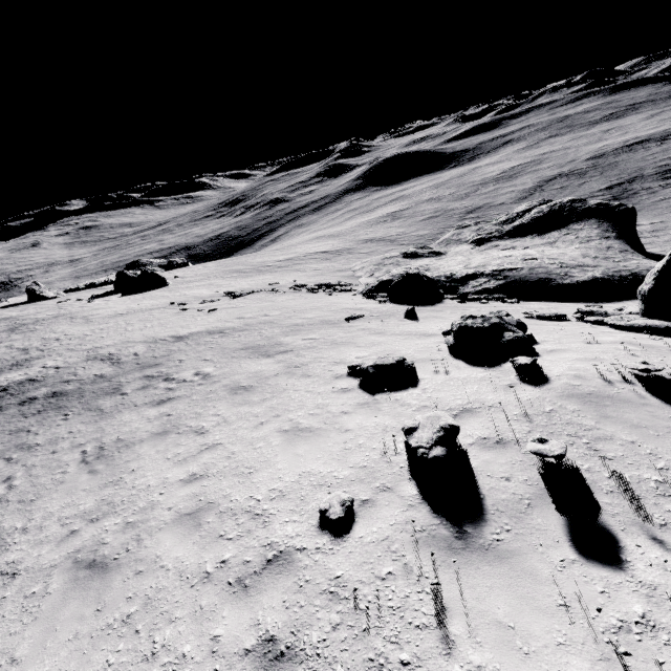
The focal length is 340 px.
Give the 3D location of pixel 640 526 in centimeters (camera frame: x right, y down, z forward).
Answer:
(363, 228, 400)

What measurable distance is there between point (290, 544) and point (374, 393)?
14.3 feet

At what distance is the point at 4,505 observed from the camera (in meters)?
8.01

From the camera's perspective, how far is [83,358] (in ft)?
56.6

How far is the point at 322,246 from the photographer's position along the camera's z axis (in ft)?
192

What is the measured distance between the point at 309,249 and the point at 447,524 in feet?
188

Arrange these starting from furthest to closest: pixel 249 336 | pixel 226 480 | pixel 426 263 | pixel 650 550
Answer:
pixel 426 263, pixel 249 336, pixel 226 480, pixel 650 550

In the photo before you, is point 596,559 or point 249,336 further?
point 249,336

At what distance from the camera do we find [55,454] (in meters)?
9.65

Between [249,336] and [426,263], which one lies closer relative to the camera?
[249,336]

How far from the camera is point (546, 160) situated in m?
75.6

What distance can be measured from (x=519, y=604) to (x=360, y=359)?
8025mm

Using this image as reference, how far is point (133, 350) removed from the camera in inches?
669

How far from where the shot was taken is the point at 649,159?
178 ft

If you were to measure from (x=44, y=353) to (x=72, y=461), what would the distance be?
14.0 metres

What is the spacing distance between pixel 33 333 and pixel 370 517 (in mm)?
29372

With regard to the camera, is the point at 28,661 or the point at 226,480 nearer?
the point at 28,661

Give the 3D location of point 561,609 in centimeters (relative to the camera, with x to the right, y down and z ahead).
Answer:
(219, 266, 325)

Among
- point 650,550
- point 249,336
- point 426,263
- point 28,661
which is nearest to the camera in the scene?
point 650,550

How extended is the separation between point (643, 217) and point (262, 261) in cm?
4906

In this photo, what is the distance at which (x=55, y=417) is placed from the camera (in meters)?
11.8

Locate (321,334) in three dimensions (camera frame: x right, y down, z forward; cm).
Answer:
(-62, -2, 1473)

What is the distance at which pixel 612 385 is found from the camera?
6.45m
